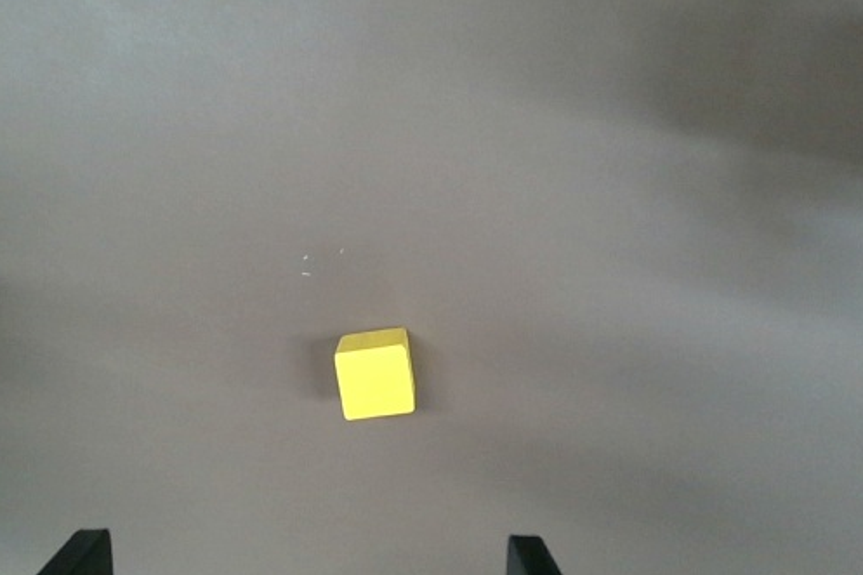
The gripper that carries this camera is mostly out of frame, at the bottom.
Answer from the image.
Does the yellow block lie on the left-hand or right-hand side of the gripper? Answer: Right.
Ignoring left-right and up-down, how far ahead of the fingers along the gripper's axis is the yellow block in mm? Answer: 292 mm.
